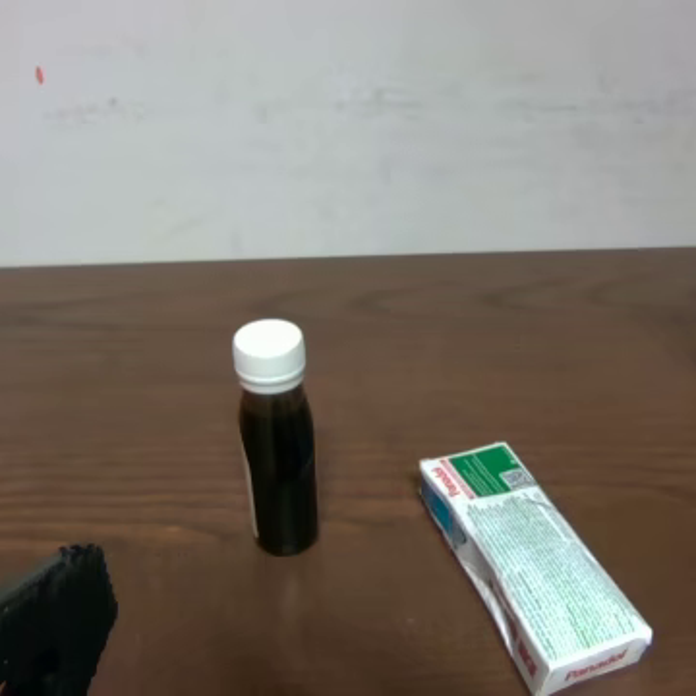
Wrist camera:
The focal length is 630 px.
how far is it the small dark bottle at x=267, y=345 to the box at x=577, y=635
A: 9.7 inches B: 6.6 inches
B: 6.6 inches
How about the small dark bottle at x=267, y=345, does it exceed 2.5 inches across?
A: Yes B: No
B: No
